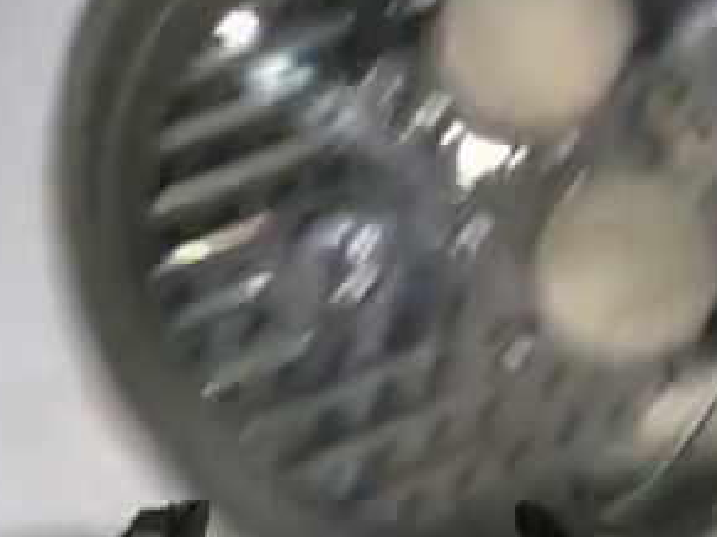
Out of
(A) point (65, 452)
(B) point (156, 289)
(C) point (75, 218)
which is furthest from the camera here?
(A) point (65, 452)

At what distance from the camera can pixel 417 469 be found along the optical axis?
12.95 inches

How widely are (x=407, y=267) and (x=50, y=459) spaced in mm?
243

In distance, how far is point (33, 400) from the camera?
0.44 m

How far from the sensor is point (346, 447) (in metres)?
0.32

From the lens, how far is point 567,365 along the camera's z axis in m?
0.34

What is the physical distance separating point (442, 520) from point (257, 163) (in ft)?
0.54

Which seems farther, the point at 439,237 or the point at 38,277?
the point at 38,277

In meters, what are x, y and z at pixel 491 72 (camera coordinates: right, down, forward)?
(0.051, -0.075, 0.321)

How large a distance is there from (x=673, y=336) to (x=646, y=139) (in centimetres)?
9.3

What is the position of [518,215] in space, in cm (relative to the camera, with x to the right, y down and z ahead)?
(6.7, -2.2, 34.5)

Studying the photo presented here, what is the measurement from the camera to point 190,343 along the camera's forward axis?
0.32 meters

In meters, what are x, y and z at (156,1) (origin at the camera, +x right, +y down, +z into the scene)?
(-0.076, -0.100, 0.307)

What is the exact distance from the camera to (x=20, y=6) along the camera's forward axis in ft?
1.52

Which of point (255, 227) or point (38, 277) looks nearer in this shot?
point (255, 227)

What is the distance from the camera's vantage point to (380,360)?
12.98 inches

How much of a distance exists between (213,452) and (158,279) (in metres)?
0.07

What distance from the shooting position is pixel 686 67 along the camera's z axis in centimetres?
36.5

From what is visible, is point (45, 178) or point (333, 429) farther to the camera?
point (45, 178)

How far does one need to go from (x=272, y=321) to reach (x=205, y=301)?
2.8 cm

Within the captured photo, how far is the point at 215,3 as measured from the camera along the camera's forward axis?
33.0 centimetres

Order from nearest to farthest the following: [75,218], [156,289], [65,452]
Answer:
[75,218] → [156,289] → [65,452]

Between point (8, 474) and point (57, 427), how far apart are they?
37 millimetres
